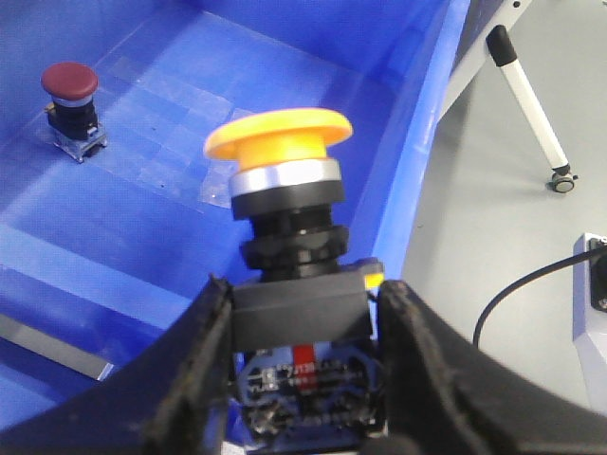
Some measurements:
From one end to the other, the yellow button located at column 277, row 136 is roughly four centimetres.
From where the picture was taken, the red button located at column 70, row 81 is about thirty-five centimetres away.
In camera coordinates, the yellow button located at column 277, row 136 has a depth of eleven centimetres.
